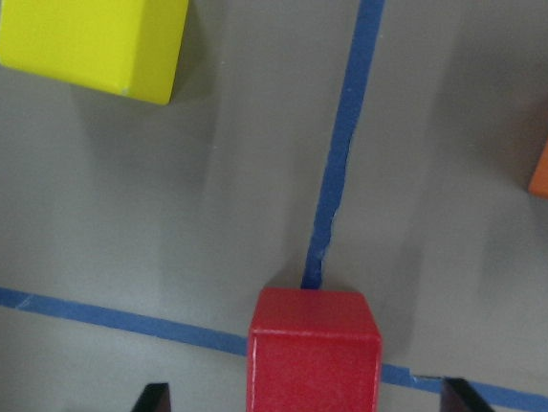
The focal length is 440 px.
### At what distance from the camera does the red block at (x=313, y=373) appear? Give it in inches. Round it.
7 inches

